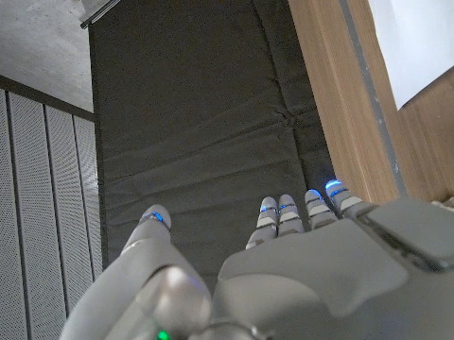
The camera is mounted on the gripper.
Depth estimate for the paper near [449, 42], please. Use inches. Estimated at 4.9 in.
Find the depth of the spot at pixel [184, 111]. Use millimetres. Depth: 772 mm.
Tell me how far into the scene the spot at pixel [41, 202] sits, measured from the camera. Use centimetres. Roughly 131.5 cm.
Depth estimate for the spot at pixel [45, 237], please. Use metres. It's about 1.285 m away.
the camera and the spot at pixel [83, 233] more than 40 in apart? yes
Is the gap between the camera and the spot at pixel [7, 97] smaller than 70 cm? no
